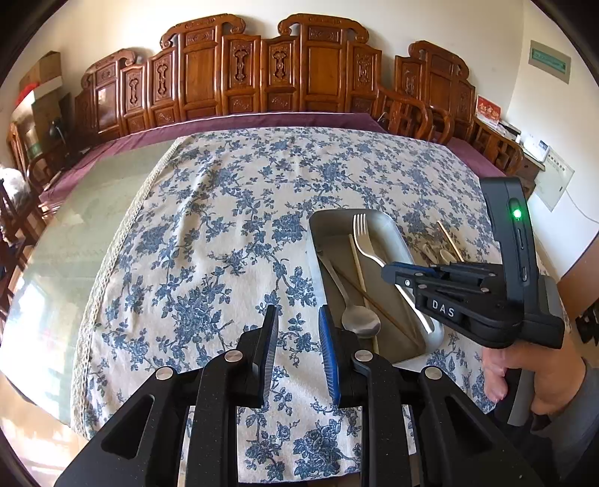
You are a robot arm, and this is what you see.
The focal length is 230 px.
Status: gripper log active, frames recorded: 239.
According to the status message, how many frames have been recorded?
239 frames
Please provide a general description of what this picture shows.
A table covered with a blue and white floral cloth holds a grey tray of utensils, with black grippers in the foreground and a carved wooden bench behind.
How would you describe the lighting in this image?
The scene is brightly and clearly lit.
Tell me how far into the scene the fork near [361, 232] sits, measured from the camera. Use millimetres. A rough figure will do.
317 mm
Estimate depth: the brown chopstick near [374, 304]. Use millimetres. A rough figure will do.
278 mm
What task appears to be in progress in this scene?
Utensils appear to be being sorted into a tray with hand-held grippers.
